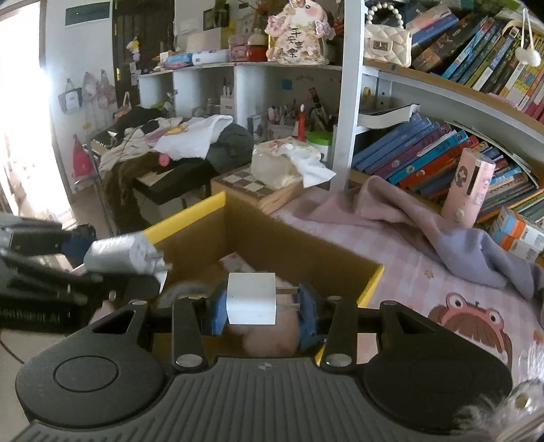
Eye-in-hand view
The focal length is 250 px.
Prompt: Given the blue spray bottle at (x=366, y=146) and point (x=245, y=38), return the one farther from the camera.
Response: I don't see any blue spray bottle in this image.

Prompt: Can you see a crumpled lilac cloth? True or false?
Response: True.

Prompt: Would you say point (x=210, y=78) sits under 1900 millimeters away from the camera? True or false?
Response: True.

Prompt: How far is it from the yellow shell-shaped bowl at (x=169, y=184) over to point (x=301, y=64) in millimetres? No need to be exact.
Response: This photo doesn't show any yellow shell-shaped bowl.

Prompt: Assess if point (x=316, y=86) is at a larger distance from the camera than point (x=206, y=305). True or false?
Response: True.

